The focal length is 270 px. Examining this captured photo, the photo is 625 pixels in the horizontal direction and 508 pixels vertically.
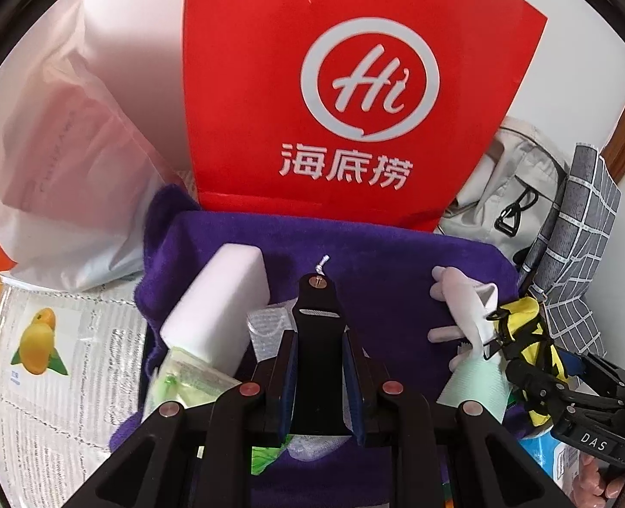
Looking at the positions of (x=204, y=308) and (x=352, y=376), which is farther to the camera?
(x=204, y=308)

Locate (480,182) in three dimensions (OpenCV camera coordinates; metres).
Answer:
(0.174, -0.078, 0.230)

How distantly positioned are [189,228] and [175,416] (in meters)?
0.16

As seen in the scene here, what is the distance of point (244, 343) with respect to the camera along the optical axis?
14.6 cm

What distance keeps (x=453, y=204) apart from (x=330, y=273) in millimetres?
155

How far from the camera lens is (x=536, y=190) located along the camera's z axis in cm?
20.4

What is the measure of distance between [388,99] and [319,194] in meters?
0.09

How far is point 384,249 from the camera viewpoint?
0.23 metres

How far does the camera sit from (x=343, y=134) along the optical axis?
6.29 inches

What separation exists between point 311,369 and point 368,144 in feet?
0.47

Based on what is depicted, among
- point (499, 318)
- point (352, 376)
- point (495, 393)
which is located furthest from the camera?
point (499, 318)

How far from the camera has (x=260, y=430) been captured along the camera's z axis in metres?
0.06

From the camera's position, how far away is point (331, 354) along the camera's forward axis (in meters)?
0.11

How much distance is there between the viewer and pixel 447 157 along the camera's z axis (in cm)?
17.6

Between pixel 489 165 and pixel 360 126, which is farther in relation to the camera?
pixel 489 165

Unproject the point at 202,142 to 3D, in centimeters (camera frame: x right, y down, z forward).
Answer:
(-7.5, -7.7, 15.8)

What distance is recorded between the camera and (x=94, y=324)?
0.515 feet

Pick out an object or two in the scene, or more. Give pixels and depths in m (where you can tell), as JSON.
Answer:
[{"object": "white foam block", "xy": [220, 303], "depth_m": 0.135}, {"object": "white plastic bag", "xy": [65, 144]}, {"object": "purple towel", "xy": [410, 273], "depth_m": 0.243}, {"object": "flat black case", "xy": [317, 308], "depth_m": 0.131}, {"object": "white glove", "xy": [461, 308], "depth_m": 0.178}, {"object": "green tissue pack", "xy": [186, 377], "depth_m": 0.102}]
